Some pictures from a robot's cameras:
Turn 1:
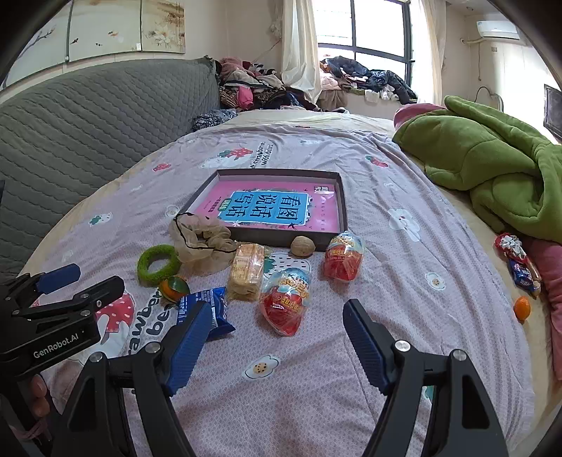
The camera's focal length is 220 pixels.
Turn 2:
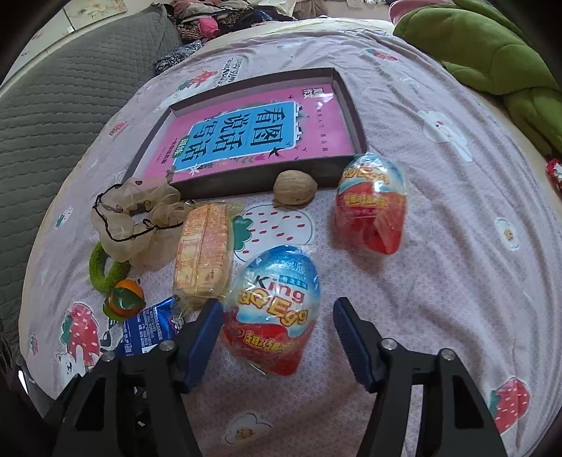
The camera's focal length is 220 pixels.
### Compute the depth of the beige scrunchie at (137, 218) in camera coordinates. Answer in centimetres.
17.8

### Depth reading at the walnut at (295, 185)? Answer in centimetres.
16.3

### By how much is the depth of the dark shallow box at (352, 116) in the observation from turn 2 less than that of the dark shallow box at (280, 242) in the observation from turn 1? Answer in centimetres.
13.7

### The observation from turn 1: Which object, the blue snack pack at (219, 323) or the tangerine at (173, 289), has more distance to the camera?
tangerine

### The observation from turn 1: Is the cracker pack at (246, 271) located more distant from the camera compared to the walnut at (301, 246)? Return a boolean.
False

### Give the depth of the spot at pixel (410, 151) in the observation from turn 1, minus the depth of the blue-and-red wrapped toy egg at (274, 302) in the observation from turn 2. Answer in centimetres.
53.8

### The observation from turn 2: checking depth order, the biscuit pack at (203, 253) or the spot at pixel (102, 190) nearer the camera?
biscuit pack at (203, 253)

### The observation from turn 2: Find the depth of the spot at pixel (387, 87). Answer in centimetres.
23.7

